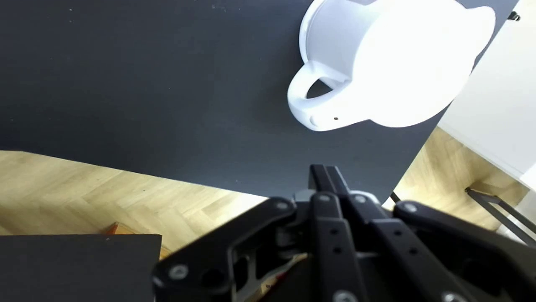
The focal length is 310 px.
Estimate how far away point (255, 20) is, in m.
0.408
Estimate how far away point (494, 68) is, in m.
1.167
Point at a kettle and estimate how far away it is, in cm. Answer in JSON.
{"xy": [412, 63], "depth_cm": 29.0}
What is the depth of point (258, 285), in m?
0.111
